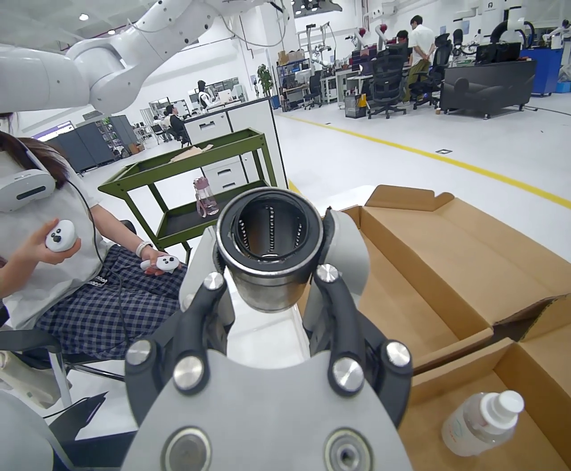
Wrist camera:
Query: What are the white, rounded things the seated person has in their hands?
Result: They are handheld controllers with buttons and thumbsticks.
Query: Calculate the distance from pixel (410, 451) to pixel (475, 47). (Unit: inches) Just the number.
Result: 186.6
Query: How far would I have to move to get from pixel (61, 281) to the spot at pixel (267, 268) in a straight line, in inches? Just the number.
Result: 31.3
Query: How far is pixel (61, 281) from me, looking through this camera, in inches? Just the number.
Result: 22.8
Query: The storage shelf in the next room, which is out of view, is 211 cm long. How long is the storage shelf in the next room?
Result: 211 cm
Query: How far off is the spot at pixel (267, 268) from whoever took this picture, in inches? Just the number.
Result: 3.8
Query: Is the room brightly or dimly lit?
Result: Brightly lit
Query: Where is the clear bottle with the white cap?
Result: In an open cardboard box
